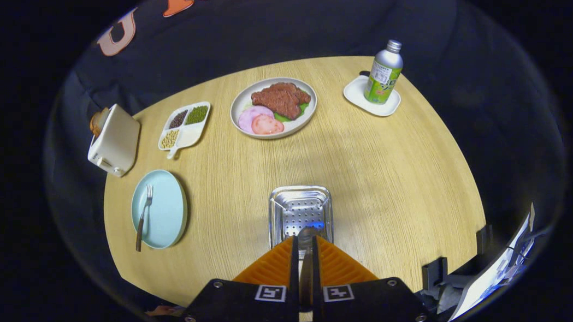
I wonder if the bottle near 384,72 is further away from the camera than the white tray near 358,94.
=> no
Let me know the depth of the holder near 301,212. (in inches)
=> Looks like 10.4 inches.
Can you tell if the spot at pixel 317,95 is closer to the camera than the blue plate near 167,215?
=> no
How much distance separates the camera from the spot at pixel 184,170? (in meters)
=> About 0.363 meters from the camera.
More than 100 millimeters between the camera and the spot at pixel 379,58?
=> yes
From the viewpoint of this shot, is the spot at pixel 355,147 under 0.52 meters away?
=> yes
